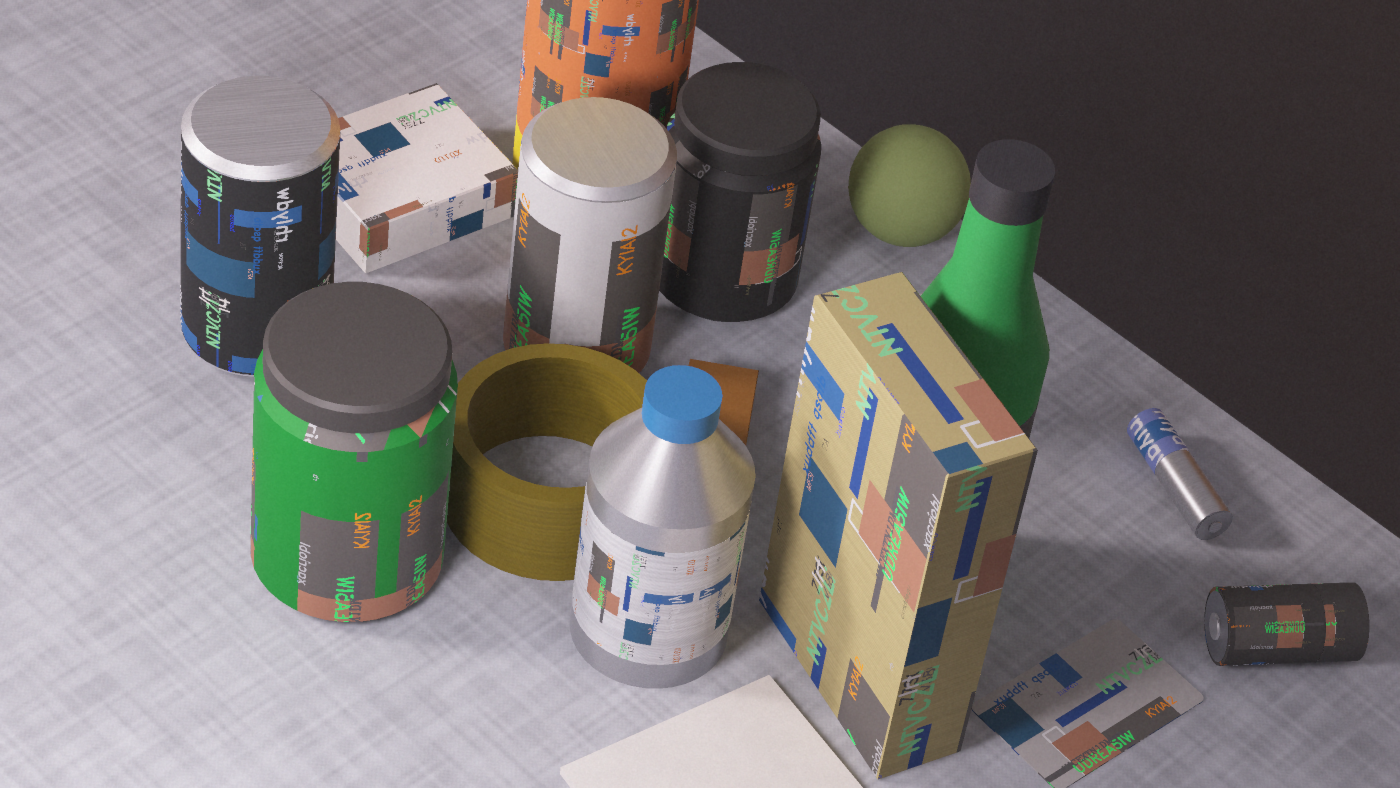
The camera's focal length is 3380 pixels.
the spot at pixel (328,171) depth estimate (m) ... 1.4
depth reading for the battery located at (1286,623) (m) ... 1.4
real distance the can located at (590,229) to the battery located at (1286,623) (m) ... 0.3
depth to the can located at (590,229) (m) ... 1.4
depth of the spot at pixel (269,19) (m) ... 1.6
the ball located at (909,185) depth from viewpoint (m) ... 1.5
